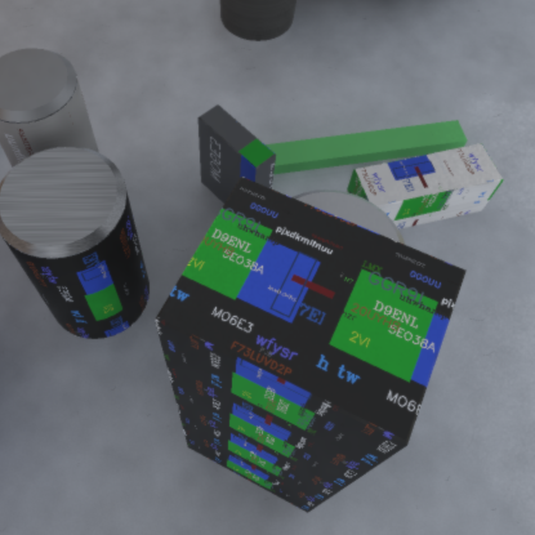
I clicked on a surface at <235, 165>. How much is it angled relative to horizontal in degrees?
90
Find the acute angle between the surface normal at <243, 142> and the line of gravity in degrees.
0
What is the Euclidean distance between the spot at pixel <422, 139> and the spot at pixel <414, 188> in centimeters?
7.5
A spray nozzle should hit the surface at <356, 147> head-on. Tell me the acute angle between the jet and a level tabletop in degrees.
89
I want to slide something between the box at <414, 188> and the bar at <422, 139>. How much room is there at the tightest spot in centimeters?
2.4
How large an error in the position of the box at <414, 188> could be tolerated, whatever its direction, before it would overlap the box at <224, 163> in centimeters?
5.7
